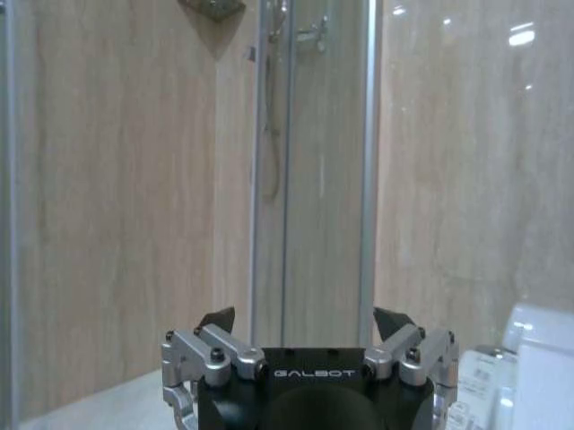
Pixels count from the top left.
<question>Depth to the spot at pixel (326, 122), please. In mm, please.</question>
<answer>1056 mm.</answer>
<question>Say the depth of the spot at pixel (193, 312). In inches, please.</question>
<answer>56.2 in.</answer>
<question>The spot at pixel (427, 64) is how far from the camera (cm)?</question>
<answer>81.9 cm.</answer>
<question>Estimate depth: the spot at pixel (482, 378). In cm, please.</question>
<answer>50.1 cm.</answer>
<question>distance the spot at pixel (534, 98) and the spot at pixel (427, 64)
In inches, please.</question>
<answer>10.3 in.</answer>
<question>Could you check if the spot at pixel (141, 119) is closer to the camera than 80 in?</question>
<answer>Yes.</answer>
